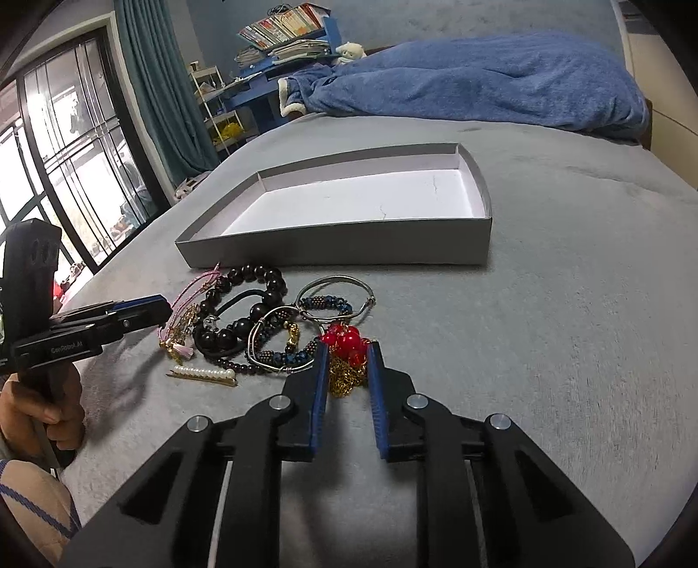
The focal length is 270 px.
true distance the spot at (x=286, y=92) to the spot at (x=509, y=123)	81.5 centimetres
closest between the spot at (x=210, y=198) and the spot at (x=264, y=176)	the spot at (x=264, y=176)
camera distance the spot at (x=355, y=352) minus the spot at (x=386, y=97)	-63.6 centimetres
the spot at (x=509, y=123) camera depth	54.0 centimetres
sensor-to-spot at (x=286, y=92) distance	84.0 centimetres
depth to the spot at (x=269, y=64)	126.3 centimetres
